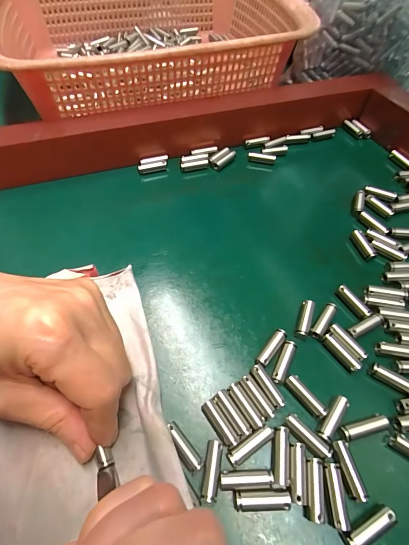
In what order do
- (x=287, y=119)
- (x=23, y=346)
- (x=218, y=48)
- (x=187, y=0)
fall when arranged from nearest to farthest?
1. (x=23, y=346)
2. (x=218, y=48)
3. (x=287, y=119)
4. (x=187, y=0)

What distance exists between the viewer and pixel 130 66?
23.1 centimetres

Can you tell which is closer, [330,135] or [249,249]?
[330,135]

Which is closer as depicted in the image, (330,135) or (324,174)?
(330,135)

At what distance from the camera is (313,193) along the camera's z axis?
1.374 feet

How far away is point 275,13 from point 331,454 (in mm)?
406

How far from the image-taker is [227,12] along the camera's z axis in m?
0.373

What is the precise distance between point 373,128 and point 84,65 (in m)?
0.269

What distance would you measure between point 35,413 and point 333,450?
0.464ft

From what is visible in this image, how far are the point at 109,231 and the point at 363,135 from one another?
278 mm

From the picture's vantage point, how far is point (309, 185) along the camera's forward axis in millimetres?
411

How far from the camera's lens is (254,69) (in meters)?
0.275

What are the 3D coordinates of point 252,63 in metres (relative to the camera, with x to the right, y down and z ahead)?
(0.044, -0.193, 0.270)

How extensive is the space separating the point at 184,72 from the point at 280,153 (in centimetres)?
11.1

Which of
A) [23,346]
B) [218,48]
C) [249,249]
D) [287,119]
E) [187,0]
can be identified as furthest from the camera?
[249,249]

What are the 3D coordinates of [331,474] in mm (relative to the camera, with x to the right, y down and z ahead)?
(60, 95, 138)

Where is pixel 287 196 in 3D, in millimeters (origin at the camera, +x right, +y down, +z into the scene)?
(125, -115, 441)

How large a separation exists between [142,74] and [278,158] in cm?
14.0

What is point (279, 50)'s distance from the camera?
0.263 m

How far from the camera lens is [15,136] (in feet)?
0.727

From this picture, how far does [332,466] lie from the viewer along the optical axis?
13.9 cm

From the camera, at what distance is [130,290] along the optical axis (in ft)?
0.636

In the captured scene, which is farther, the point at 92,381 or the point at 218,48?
the point at 218,48
